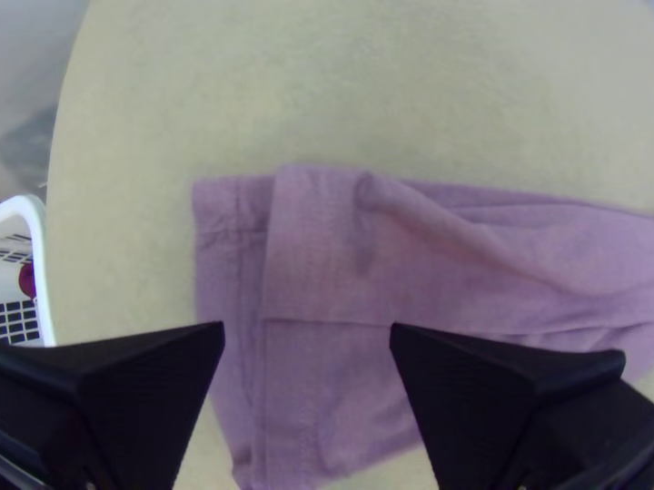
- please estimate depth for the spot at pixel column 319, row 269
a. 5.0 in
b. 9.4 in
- a
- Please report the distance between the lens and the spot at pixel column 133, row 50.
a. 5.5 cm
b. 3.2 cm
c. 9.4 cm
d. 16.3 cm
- d
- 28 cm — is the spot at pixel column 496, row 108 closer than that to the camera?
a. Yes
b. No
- a
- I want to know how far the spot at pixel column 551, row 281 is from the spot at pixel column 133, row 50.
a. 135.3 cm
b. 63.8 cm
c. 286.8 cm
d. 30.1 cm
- d
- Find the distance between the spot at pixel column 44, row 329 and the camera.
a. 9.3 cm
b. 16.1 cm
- b
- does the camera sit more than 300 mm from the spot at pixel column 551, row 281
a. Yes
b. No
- b
